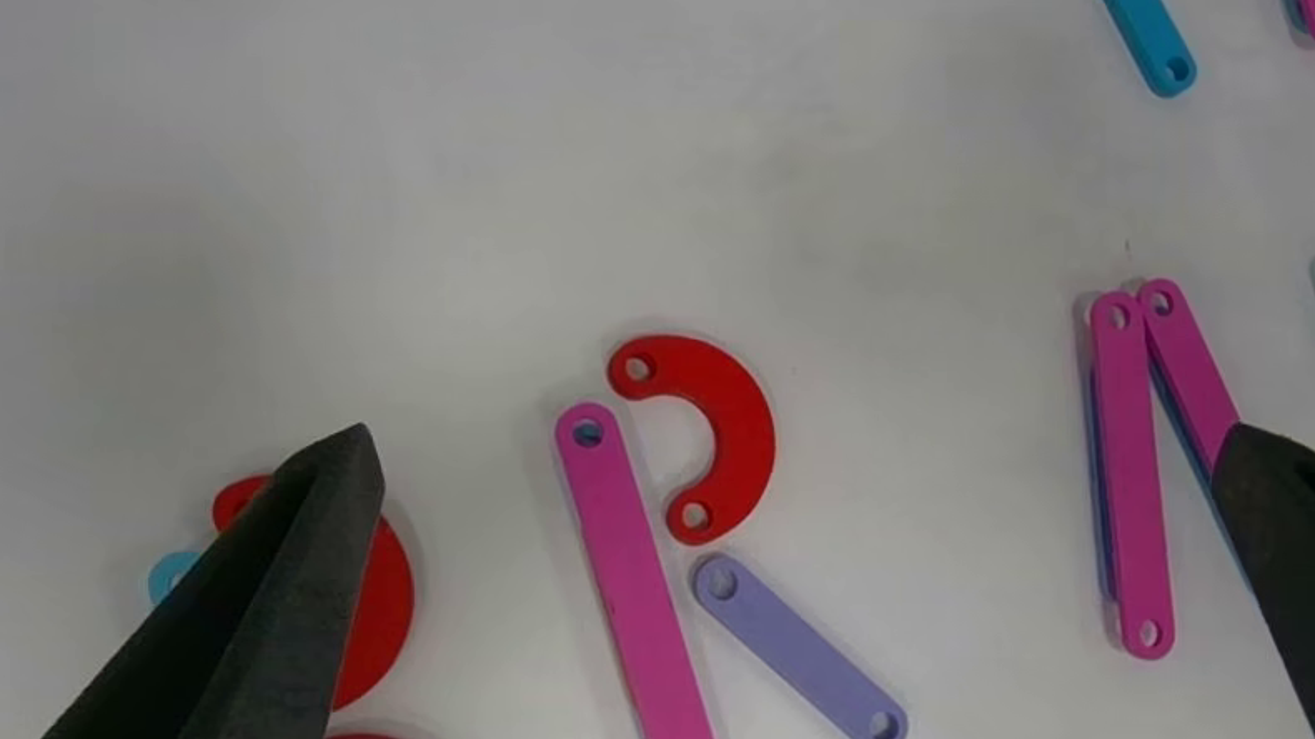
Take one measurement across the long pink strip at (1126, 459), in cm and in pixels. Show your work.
Real size ≈ 13.0 cm
Opposite edges: (1111, 293), (1146, 658)
Apparent size = sqrt((1146 - 1111)^2 + (658 - 293)^2) = 367 px
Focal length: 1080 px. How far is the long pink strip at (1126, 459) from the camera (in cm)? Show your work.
Depth = focal length * real size / apparent size = 1080 * 13.0 / 367 = 38.3 cm
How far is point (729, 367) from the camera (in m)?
0.35
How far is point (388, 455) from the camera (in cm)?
32.6
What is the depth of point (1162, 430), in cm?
39.4
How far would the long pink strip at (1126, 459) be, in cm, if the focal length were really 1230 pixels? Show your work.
Depth = focal length * real size / apparent size = 1230 * 13.0 / 367 = 43.6 cm
